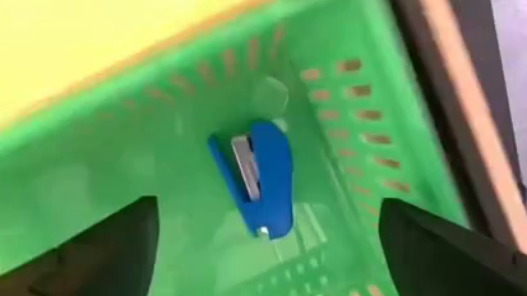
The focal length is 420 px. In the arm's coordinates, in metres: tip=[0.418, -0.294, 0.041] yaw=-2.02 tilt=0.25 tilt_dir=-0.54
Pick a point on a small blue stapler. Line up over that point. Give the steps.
Small blue stapler: at (255, 177)
Going straight down, the gripper lands at: (264, 192)
Error right in the image ≈ -0.003 m
Error up in the image ≈ 0.004 m
Image right, in the arm's axes = (cos(yaw), sin(yaw)) = (cos(-2.02), sin(-2.02)) = (-0.434, -0.901)
Image up, in the arm's axes = (-sin(yaw), cos(yaw)) = (0.901, -0.434)
Move = error right × image right + error up × image up = -0.003 × (-0.434, -0.901) + 0.004 × (0.901, -0.434) = (0.005, 0.001) m
Target = tip + move = (0.418, -0.294) + (0.005, 0.001) = (0.423, -0.293) m
Length of the move = √(0.005² + 0.001²) = 0.005 m
Lined up before moving (within 0.02 m)? 0.005 < 0.02, so yes
